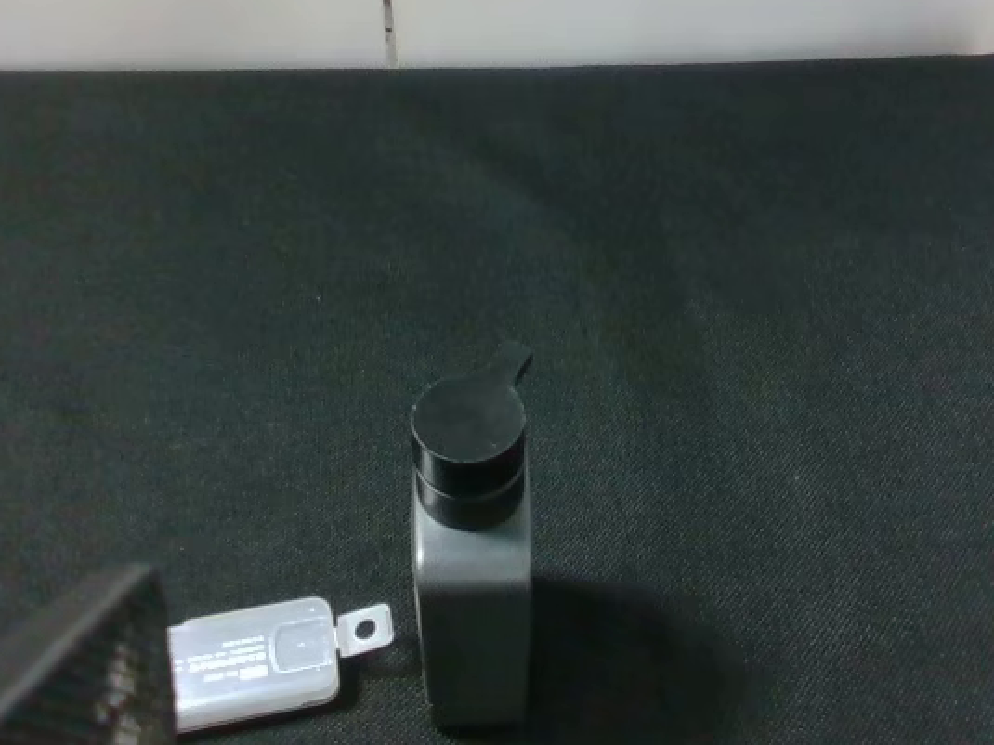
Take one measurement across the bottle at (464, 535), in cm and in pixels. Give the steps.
Physical span ~ 3.3 cm
Endpoints: (413, 535), (530, 535)
Apparent span = 530 - 413 = 117 px
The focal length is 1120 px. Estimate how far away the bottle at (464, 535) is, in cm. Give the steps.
Depth = focal length * physical span / apparent span = 1120 * 3.3 / 117 = 31.6 cm
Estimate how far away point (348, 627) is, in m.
0.390
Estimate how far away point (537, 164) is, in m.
0.592
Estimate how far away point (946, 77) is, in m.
0.661
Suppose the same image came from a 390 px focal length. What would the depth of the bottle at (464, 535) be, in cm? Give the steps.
Depth = focal length * physical span / apparent span = 390 * 3.3 / 117 = 11.0 cm
